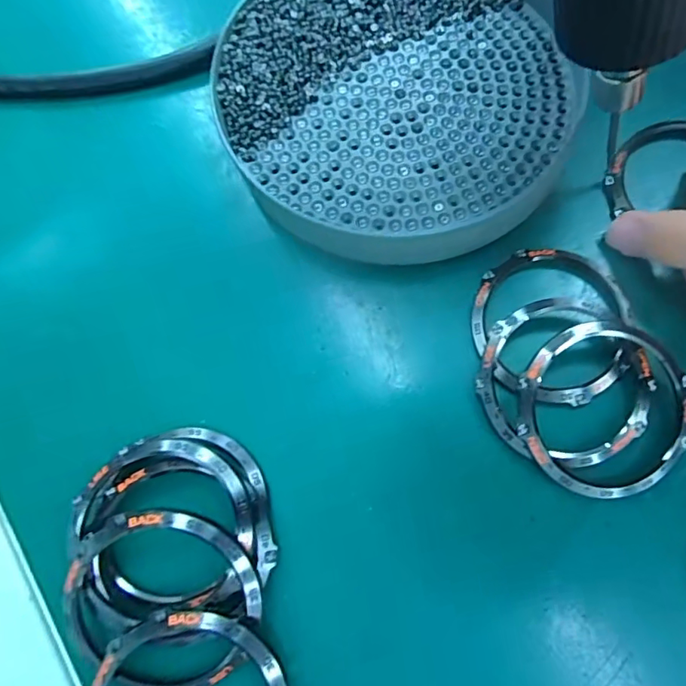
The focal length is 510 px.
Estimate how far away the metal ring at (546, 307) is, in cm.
15.2
